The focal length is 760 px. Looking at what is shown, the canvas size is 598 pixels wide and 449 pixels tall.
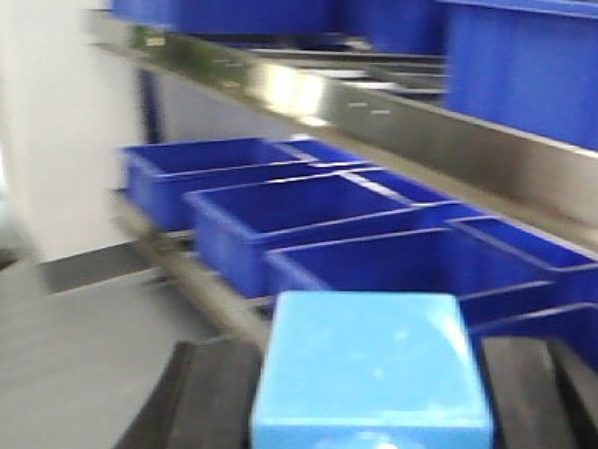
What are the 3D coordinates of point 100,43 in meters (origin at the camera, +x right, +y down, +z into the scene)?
(-0.506, -0.466, 2.002)

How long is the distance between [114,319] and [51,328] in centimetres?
18.6

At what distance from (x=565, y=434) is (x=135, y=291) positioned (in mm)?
2499

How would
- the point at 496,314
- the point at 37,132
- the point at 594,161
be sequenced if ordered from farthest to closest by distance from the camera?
the point at 37,132
the point at 496,314
the point at 594,161

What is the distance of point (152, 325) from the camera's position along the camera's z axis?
2.374m

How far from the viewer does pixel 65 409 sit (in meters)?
2.088

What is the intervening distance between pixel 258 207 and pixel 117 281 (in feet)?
2.689

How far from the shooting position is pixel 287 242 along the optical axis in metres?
1.634

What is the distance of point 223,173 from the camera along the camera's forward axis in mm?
2053

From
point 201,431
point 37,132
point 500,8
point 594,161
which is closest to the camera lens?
point 201,431

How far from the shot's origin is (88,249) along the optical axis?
2.456m

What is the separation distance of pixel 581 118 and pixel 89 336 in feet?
6.057

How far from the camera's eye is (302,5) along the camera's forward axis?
70.31 inches

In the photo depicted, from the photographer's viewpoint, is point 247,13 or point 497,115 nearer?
point 497,115

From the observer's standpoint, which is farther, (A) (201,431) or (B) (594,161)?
(B) (594,161)

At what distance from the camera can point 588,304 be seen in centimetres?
137.0

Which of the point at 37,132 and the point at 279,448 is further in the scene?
the point at 37,132

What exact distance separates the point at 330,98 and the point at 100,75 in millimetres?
1369

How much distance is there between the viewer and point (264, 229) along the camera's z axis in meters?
1.970

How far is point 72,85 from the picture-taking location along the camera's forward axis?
2.230 metres

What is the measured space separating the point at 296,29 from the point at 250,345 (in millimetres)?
1752

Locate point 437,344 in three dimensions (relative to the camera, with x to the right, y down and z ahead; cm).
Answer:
(2.0, 1.7, 11.1)

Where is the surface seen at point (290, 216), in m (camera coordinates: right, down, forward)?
(-0.021, -0.020, 2.008)
